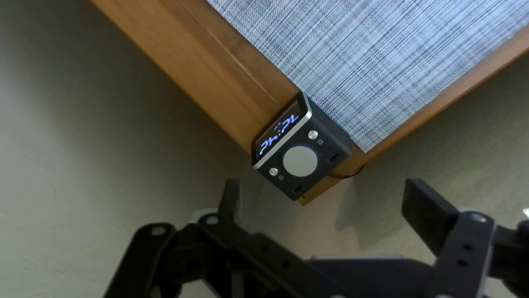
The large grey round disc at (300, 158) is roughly 3.8 centimetres across.
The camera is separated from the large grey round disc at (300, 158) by 34.4 centimetres.
